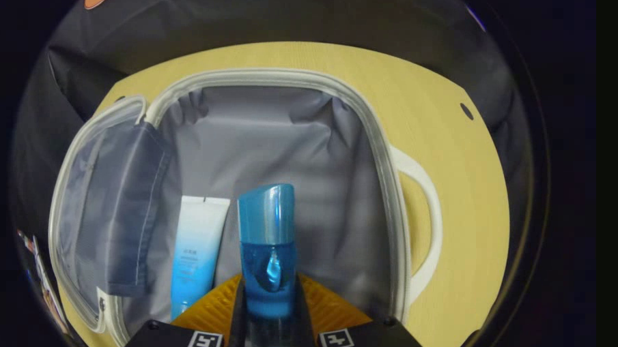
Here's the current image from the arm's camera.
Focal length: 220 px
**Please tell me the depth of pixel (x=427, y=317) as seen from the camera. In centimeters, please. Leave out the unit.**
18.3

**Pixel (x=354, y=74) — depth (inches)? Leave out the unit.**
14.9

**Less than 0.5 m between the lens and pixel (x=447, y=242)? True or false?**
true

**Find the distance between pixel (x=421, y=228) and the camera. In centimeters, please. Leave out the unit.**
24.2

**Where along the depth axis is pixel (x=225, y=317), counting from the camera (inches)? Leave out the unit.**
3.1

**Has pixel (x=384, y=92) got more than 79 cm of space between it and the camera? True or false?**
false

